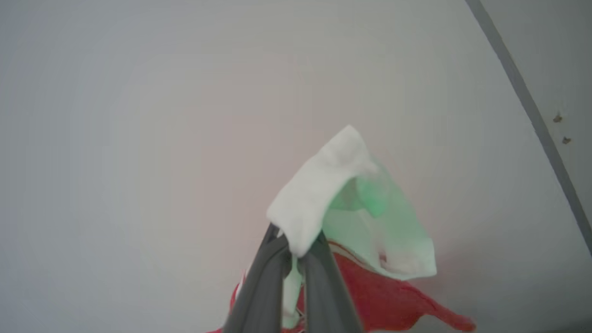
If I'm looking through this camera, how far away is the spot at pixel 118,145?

Roughly 383 mm

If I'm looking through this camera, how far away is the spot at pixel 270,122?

Roughly 387 mm

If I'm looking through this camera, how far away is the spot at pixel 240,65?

Roughly 378 mm

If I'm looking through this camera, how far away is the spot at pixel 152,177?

Roughly 389 mm

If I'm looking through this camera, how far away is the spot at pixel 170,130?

Roughly 383 mm

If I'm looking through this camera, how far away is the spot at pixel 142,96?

Roughly 379 mm

